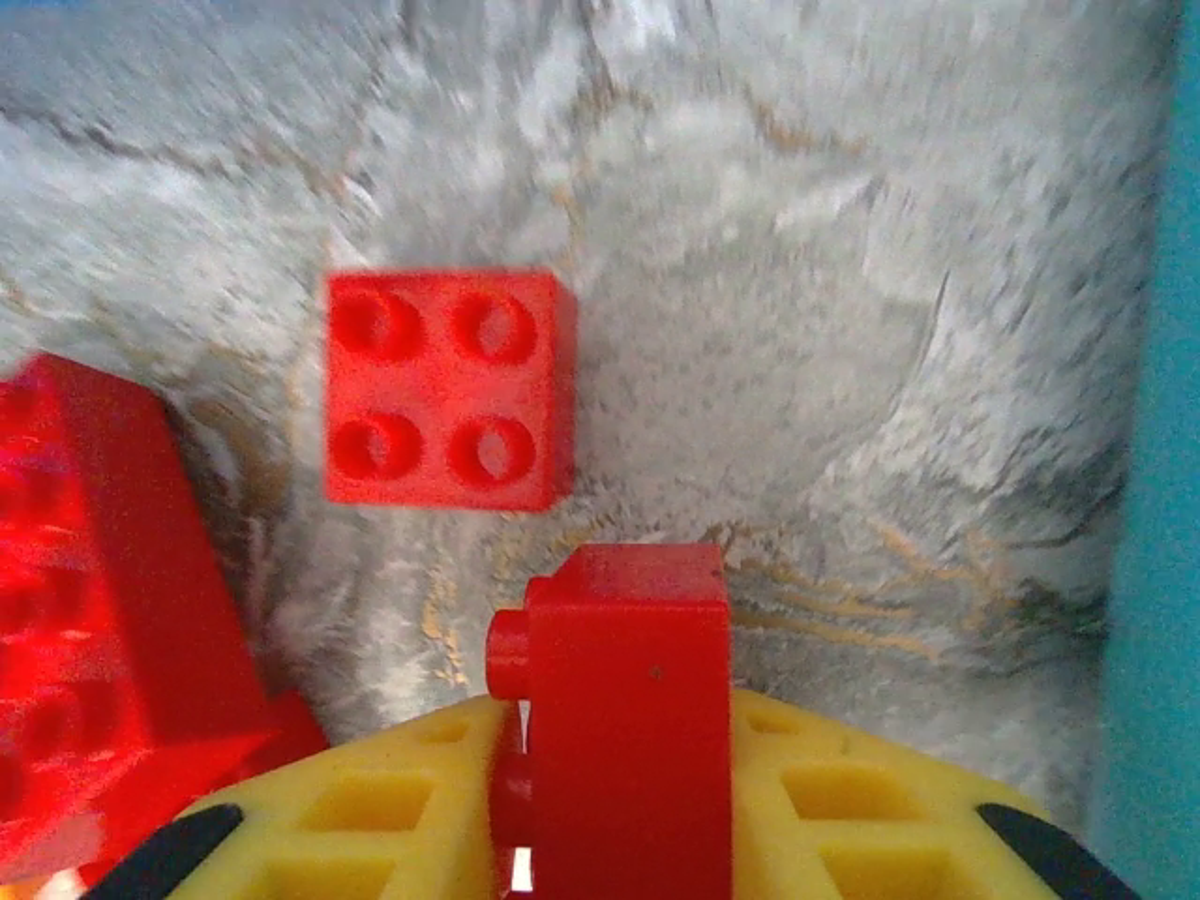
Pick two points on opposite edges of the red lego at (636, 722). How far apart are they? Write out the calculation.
Actual span ≈ 1.8 cm
Opposite edges: (537, 724), (730, 722)
Apparent span = sqrt((730 - 537)^2 + (724 - 722)^2) = 193 px
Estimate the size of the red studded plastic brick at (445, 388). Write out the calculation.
Actual span ≈ 3.3 cm
Opposite edges: (329, 387), (572, 391)
Apparent span = sqrt((572 - 329)^2 + (391 - 387)^2) = 243 px
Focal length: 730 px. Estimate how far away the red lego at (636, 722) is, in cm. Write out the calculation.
Depth = focal length * actual span / apparent span = 730 * 1.8 / 193 = 6.8 cm
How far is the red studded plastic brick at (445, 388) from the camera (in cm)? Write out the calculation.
Depth = focal length * actual span / apparent span = 730 * 3.3 / 243 = 9.9 cm
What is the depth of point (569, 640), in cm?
6.9
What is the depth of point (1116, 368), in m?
0.103
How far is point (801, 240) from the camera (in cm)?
10.8
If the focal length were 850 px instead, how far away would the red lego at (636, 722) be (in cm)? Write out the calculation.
Depth = focal length * actual span / apparent span = 850 * 1.8 / 193 = 7.9 cm
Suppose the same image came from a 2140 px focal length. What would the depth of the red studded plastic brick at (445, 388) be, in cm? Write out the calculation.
Depth = focal length * actual span / apparent span = 2140 * 3.3 / 243 = 29.1 cm
